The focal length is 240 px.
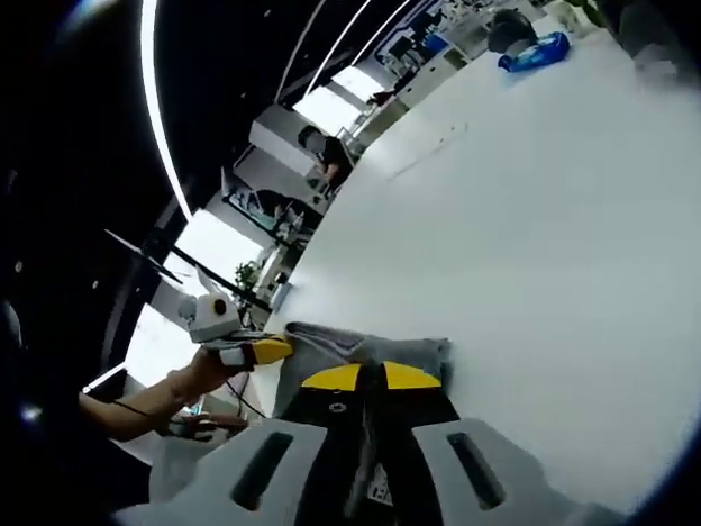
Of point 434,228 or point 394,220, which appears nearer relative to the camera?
point 434,228

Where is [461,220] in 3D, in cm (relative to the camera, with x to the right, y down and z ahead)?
(11.8, -4.5, 23.2)

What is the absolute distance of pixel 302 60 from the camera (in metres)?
3.423

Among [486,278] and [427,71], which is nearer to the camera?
[486,278]

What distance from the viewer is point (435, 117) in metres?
0.511

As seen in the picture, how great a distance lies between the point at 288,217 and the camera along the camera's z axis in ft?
8.127

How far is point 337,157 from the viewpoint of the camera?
217.1 centimetres

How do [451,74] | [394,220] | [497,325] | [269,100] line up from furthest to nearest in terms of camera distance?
[269,100]
[451,74]
[394,220]
[497,325]

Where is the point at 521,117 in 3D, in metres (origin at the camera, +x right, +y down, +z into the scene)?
(0.225, -0.194, 0.209)

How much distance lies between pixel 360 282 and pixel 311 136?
7.402 feet

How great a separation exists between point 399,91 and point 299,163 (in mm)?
2625

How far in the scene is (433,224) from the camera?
0.276m

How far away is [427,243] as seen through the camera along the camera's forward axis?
0.865 ft

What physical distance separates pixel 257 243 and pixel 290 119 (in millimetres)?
2627

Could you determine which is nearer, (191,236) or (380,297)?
(380,297)

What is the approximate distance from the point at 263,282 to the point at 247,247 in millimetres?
2679

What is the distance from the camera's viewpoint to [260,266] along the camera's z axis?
3441 millimetres

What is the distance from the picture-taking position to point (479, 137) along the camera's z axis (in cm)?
28.2

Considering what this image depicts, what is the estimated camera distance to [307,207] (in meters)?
2.735

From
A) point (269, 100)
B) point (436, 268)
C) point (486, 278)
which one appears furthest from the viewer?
point (269, 100)

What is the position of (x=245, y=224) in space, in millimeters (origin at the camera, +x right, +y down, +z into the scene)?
(-2223, -801, 4627)

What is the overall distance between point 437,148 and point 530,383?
0.417 m

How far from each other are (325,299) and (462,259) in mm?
300
